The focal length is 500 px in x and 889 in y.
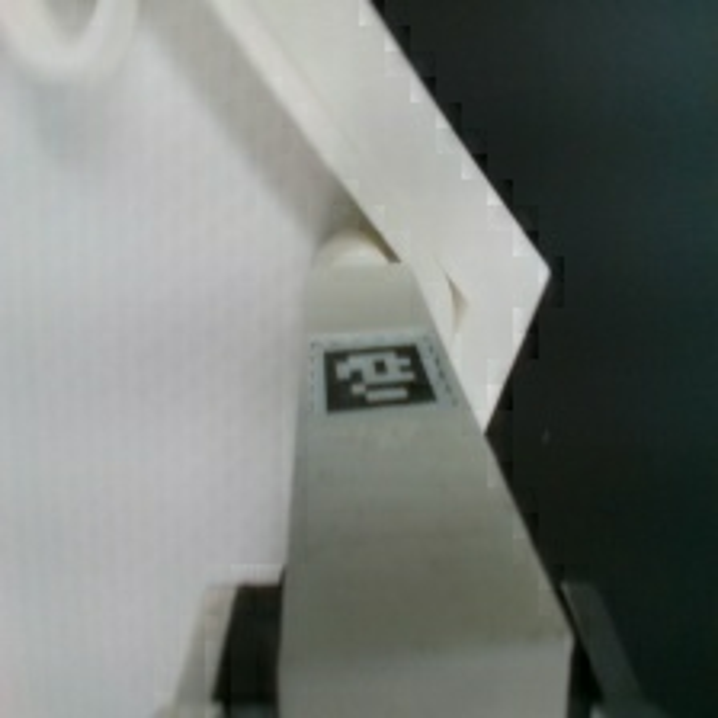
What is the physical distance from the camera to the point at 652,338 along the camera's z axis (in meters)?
0.207

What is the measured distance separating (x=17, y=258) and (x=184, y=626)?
91mm

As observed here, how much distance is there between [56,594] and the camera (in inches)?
7.11

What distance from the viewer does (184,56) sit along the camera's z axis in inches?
6.41

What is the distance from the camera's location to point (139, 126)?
164mm

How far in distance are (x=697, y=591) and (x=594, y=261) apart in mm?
105

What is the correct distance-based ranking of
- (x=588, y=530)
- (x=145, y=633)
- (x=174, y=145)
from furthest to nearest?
(x=588, y=530) > (x=145, y=633) > (x=174, y=145)

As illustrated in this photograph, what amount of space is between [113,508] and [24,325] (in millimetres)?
45

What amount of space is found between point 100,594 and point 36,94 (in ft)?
0.322

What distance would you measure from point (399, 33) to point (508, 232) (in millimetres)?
54

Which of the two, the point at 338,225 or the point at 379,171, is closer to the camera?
the point at 379,171

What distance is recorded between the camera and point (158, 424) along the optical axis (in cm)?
17.9

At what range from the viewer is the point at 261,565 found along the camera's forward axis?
193 mm

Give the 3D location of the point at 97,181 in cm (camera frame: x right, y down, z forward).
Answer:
(-8.6, -3.1, 16.4)

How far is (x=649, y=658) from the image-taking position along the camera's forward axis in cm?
22.9

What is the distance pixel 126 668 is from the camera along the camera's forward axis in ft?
0.619

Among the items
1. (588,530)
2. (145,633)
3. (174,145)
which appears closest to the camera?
(174,145)

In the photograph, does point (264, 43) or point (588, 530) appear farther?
point (588, 530)

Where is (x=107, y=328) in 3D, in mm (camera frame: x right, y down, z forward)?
(-87, -5, 172)

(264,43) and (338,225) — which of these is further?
(338,225)

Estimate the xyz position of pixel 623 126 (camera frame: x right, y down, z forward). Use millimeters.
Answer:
(98, -48, 193)

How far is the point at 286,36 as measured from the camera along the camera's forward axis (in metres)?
0.144

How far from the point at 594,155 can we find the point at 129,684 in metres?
0.207
